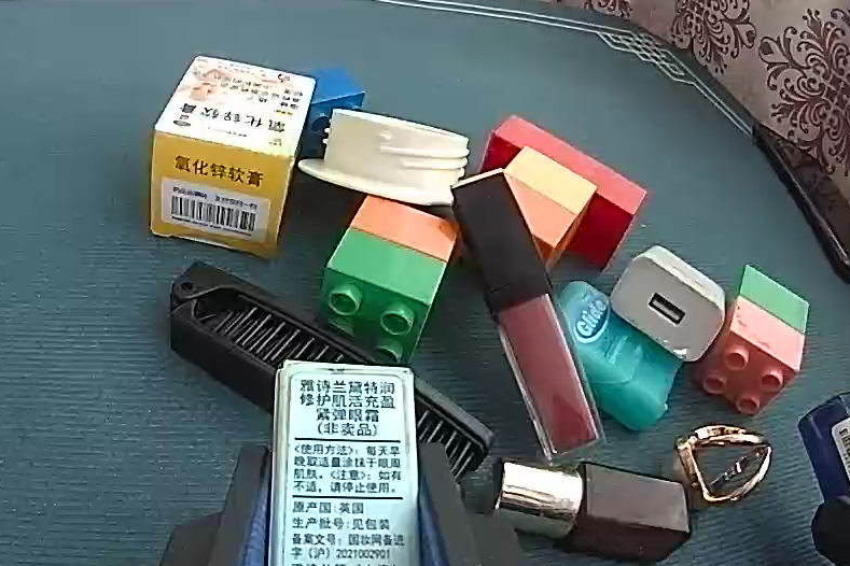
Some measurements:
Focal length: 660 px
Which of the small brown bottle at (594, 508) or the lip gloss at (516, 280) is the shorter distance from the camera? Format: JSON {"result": "small brown bottle"}
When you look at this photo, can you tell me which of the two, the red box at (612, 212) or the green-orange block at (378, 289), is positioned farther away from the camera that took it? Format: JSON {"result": "red box"}
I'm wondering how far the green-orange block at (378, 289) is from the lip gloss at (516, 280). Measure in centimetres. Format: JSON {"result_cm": 4.1}
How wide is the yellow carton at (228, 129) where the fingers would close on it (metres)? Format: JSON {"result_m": 0.044}
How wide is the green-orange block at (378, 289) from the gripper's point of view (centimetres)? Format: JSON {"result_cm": 3.1}
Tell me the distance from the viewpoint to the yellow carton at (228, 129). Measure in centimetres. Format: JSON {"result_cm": 19.6}
